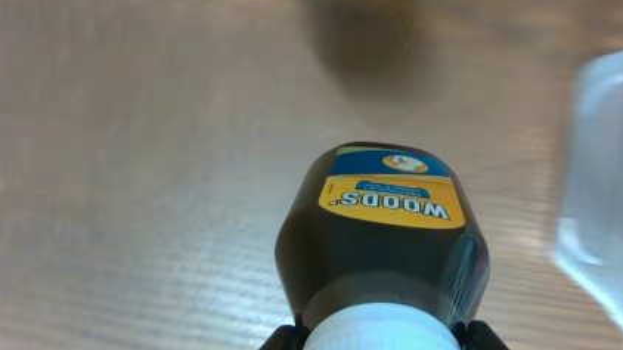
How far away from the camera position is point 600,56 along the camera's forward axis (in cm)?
22.9

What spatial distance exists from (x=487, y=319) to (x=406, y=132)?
11.2cm

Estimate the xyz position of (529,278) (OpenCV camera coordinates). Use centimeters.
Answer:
(11.7, 5.6, 24.5)

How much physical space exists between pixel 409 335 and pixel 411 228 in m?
0.033

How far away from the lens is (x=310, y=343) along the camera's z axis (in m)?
0.078

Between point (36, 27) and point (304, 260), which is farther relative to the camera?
point (36, 27)

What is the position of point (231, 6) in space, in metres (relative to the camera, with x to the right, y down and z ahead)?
(-0.038, -0.081, 0.237)

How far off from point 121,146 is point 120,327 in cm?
9.3

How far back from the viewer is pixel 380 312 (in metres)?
0.076

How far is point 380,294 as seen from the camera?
0.283 ft

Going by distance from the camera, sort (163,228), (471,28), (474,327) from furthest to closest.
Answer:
(163,228) → (471,28) → (474,327)

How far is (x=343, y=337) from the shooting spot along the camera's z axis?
0.074m

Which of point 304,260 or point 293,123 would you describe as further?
point 293,123

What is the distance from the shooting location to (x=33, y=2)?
0.242m

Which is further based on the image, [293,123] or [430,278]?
[293,123]

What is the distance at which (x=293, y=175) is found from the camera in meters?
0.245

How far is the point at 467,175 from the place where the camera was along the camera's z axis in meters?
0.241

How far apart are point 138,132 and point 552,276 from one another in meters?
0.227

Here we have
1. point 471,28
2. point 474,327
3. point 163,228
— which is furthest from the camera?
point 163,228

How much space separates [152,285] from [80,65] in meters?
0.113

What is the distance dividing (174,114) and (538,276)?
206 millimetres

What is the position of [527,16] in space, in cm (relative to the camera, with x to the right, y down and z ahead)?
(10.8, -7.9, 22.9)

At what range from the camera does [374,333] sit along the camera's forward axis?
0.073 metres
